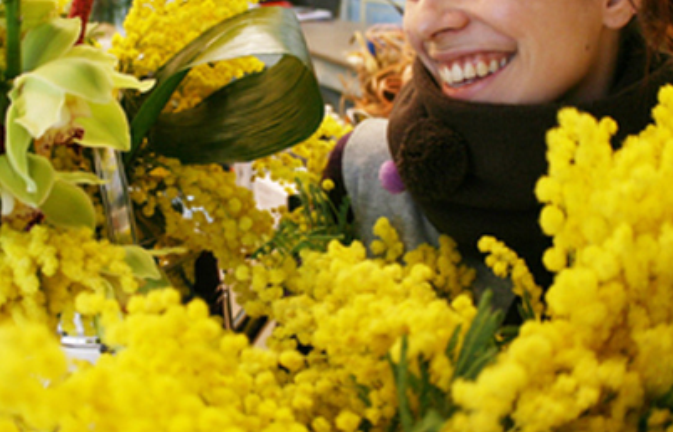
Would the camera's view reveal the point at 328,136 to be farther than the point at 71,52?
Yes

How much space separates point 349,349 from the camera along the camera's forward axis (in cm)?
38

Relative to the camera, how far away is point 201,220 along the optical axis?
0.65m

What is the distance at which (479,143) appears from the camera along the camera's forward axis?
648 millimetres

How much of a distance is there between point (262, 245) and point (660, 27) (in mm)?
464

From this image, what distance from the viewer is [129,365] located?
0.29m

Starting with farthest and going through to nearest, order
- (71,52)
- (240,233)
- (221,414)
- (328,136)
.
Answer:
(328,136), (240,233), (71,52), (221,414)

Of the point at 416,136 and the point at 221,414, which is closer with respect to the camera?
the point at 221,414

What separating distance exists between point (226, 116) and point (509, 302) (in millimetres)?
299

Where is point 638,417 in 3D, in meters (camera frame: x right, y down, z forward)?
(0.14, 0.09, 0.34)

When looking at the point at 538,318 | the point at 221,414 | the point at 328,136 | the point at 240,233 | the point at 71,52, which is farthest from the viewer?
the point at 328,136

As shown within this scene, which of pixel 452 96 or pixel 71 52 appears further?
pixel 452 96

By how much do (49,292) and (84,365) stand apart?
0.71ft

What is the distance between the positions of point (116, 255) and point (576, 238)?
0.29m

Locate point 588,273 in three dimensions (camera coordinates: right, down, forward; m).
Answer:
(0.10, 0.02, 0.30)

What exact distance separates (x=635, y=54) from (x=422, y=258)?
31 cm

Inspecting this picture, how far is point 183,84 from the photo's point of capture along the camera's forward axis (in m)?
0.69

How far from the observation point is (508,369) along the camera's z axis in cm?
27

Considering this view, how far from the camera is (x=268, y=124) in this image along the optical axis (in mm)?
649

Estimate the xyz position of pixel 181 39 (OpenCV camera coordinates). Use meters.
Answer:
(-0.14, -0.16, 0.67)

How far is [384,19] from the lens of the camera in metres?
4.21

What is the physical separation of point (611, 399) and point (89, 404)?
0.73 feet

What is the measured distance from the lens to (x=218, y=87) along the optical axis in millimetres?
689
